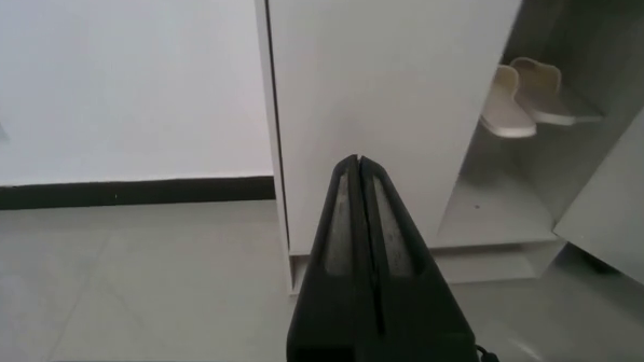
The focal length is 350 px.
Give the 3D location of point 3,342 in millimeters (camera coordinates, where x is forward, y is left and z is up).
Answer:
(672, 598, -303)

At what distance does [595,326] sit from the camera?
2.313 feet

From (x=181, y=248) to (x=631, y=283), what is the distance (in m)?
1.019

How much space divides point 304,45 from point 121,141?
0.602m

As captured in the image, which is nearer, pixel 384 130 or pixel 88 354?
pixel 384 130

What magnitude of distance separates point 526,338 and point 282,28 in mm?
727

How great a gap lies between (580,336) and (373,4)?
0.763 meters

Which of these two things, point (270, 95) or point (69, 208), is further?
point (69, 208)

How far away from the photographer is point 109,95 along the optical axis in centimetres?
71.1

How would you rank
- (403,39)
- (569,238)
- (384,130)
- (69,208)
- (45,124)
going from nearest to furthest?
1. (403,39)
2. (384,130)
3. (569,238)
4. (45,124)
5. (69,208)

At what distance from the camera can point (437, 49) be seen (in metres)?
0.378

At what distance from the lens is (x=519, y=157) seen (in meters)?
0.807

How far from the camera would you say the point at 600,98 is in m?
0.573

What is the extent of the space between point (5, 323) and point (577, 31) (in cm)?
120.8

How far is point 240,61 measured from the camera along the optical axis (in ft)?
2.238

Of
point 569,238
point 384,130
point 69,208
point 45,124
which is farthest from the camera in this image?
point 69,208

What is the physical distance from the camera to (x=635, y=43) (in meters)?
0.508

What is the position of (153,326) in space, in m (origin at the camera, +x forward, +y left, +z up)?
(0.691, 0.328, -0.285)

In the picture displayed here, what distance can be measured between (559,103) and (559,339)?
46.9 centimetres

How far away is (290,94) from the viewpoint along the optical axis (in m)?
0.394

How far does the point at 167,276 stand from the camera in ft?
2.507

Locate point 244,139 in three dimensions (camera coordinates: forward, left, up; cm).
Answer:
(80.3, 17.5, 9.3)

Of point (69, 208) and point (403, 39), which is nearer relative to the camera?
point (403, 39)
